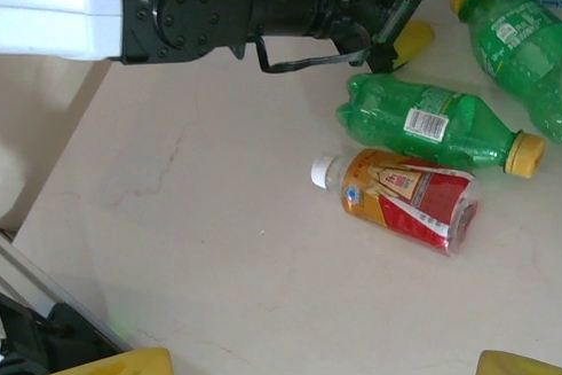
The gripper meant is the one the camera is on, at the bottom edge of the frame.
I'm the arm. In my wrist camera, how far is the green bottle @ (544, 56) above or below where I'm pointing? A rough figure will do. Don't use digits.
three centimetres up
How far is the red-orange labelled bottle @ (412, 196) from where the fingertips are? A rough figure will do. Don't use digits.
twenty-four centimetres
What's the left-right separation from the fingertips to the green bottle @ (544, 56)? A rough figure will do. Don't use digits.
sixteen centimetres right
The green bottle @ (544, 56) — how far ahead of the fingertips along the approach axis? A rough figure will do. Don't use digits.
twenty-six centimetres
